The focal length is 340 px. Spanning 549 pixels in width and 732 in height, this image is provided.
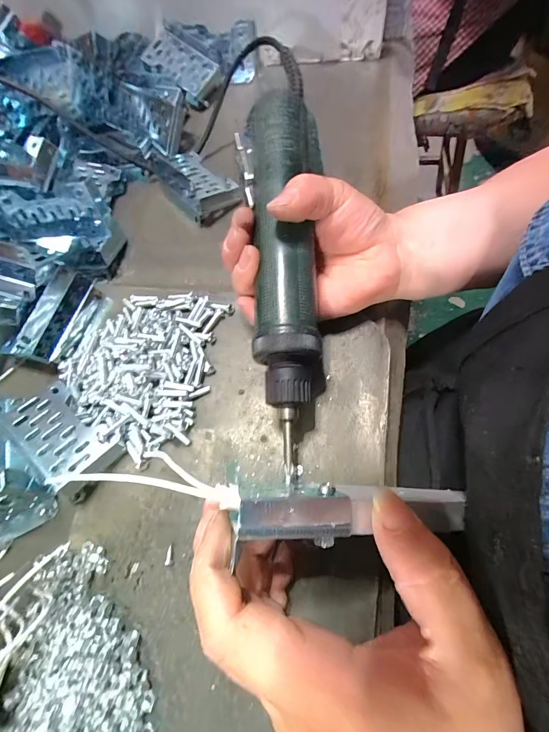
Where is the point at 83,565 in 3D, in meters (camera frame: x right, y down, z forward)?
(-0.115, 0.121, 0.201)

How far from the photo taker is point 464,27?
2.541 feet

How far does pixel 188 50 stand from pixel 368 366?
41.9 centimetres

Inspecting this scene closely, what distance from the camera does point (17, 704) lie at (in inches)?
7.04

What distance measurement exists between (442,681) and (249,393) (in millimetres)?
176

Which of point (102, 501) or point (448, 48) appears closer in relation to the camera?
point (102, 501)

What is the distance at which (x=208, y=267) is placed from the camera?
0.299 m

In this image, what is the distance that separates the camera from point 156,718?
0.170m

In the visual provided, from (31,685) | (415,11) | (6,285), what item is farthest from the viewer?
(415,11)

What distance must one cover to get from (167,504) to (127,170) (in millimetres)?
336

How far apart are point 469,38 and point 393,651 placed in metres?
1.164

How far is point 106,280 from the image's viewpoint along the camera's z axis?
0.310 m

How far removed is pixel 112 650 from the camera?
17.6 centimetres

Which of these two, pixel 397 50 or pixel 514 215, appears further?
pixel 397 50

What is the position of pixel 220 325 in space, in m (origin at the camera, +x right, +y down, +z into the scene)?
(-0.043, -0.031, 0.271)

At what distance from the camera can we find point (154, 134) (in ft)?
1.206

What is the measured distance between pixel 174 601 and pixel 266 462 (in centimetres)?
9.1

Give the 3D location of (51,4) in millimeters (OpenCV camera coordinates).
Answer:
(-251, -406, 409)

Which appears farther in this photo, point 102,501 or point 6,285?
point 6,285

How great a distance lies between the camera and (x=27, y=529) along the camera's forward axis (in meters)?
0.221

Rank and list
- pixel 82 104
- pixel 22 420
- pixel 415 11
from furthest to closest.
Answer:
pixel 415 11 → pixel 82 104 → pixel 22 420

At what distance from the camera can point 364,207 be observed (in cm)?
21.6

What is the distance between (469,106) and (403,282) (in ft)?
3.087
